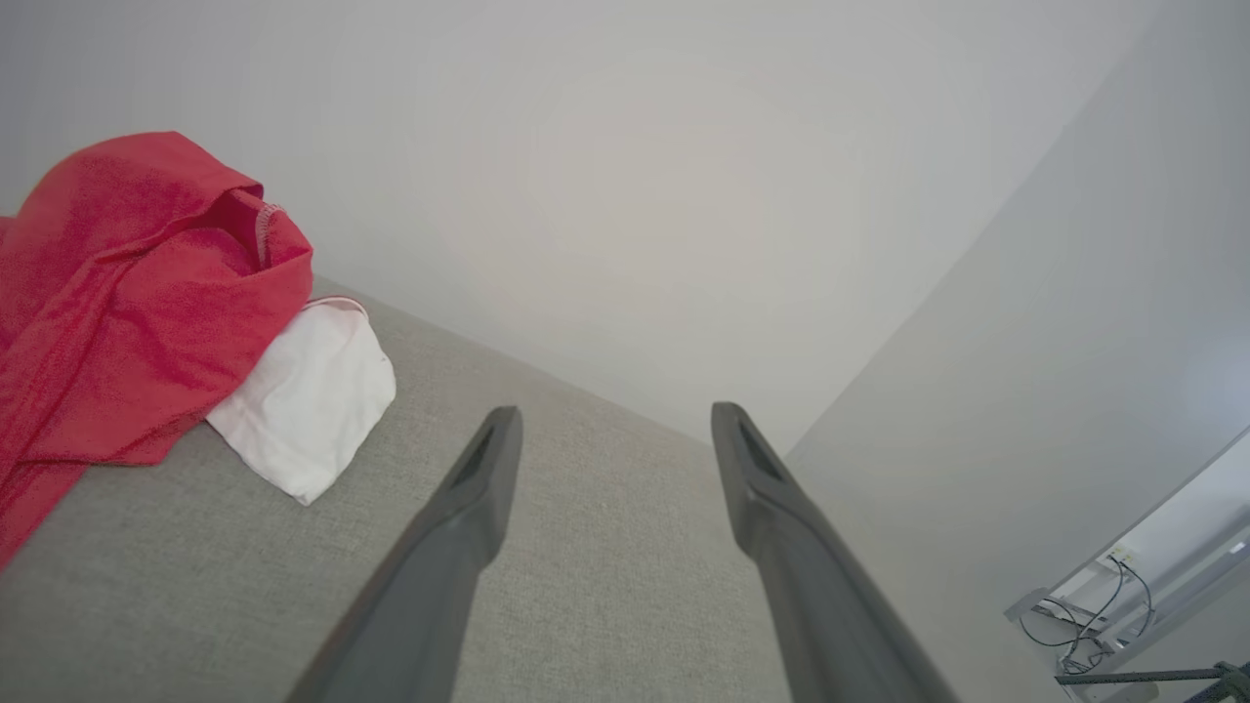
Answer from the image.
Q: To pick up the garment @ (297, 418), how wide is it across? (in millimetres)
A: It's about 94 mm across.
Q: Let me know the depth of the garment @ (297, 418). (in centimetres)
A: 24.4 cm from the camera.
